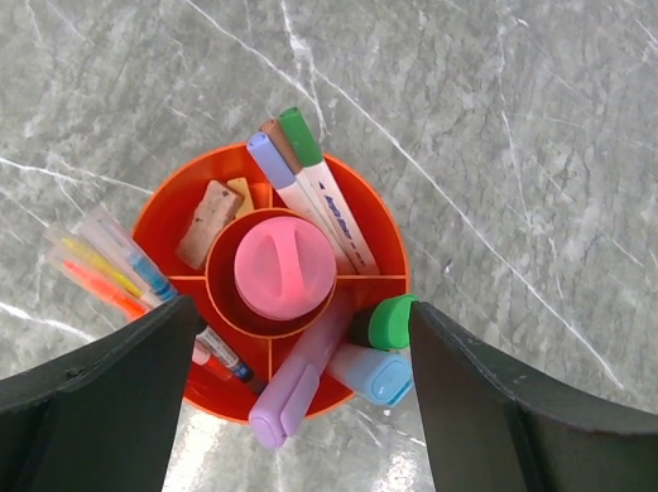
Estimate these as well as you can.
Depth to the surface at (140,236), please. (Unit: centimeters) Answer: It's 26.5 cm away.
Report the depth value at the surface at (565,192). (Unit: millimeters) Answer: Looks like 383 mm.
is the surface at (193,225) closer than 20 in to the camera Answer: Yes.
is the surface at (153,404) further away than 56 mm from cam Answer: Yes.
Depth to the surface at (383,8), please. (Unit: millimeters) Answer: 400 mm or so.
